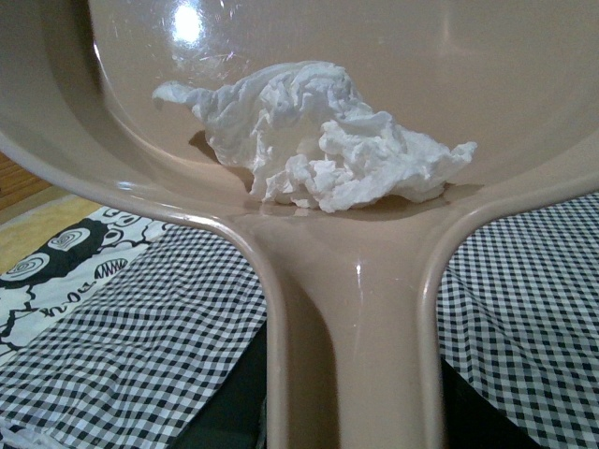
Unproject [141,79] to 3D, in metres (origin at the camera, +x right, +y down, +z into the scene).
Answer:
(-0.063, -0.061, 0.150)

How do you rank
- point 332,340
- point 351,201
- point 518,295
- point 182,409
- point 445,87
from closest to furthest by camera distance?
point 332,340 < point 351,201 < point 445,87 < point 182,409 < point 518,295

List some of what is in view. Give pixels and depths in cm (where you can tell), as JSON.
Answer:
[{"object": "pale dustpan", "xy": [524, 84], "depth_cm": 13.7}, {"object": "trash", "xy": [314, 136]}]

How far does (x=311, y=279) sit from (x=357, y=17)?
11.7 cm

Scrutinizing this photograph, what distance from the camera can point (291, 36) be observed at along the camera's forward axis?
0.147 meters

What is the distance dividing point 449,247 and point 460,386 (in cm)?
2.8

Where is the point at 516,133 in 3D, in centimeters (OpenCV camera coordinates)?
(7.7, -3.4, 13.1)

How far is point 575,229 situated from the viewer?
722 millimetres

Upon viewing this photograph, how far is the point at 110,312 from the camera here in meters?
0.658

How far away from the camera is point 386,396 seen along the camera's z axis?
70mm

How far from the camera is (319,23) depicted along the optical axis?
0.147m

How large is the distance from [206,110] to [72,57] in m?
0.073

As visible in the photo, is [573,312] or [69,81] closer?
[69,81]

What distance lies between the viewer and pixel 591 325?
548 millimetres

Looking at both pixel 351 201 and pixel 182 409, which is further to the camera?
pixel 182 409

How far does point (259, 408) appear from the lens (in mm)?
65

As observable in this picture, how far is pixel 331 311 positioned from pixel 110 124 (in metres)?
0.116

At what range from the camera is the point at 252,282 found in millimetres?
668
